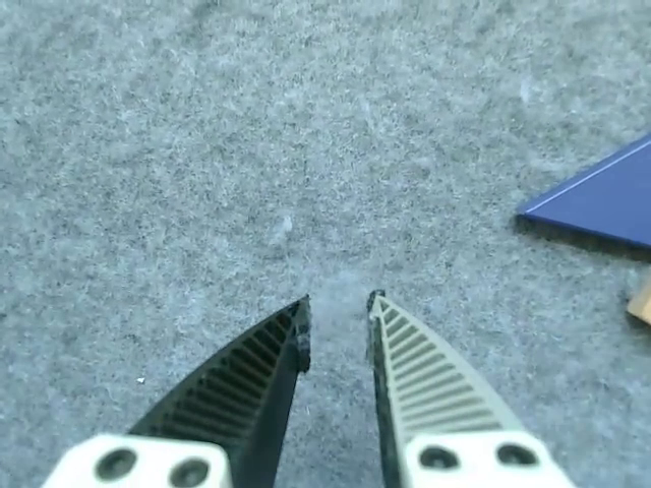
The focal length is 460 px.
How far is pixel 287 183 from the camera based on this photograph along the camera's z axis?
0.162m

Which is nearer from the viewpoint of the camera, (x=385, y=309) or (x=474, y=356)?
(x=385, y=309)

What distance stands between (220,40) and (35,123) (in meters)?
0.077

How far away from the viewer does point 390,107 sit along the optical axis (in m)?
0.157

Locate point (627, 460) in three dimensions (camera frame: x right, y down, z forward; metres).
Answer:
(0.101, 0.071, 0.153)

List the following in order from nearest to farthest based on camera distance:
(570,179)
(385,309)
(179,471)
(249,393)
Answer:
(179,471) → (249,393) → (385,309) → (570,179)

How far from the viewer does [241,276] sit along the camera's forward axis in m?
0.165

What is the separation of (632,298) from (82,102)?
203mm

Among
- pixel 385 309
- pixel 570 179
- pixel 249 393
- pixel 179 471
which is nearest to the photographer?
pixel 179 471

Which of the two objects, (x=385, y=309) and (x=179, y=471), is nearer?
(x=179, y=471)

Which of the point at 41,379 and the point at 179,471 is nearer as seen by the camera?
the point at 179,471

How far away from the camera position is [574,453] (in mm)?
155

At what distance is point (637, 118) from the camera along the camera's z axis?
0.148 m

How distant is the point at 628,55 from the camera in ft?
0.485

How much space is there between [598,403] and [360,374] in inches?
3.13

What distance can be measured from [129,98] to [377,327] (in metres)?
0.124

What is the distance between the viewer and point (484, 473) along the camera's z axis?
6.9 cm

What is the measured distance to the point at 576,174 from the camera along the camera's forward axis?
0.147m

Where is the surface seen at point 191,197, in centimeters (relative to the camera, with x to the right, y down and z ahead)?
(-4.9, -1.8, 16.6)

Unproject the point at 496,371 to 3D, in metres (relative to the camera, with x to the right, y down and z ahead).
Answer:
(0.057, 0.042, 0.157)

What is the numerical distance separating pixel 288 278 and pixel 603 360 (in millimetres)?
109

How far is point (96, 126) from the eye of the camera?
169mm

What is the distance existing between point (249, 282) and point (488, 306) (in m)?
0.084
